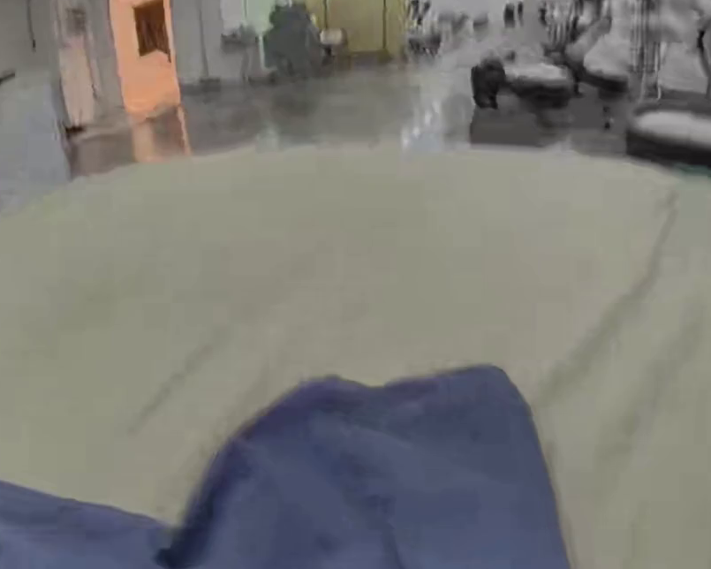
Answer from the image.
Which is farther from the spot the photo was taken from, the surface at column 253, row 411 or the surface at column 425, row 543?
the surface at column 253, row 411
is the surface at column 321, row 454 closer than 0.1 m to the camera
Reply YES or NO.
NO
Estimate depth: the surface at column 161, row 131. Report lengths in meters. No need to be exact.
4.8 m
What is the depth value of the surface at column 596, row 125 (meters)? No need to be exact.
3.1 m
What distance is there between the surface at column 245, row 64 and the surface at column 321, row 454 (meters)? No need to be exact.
7.3 m
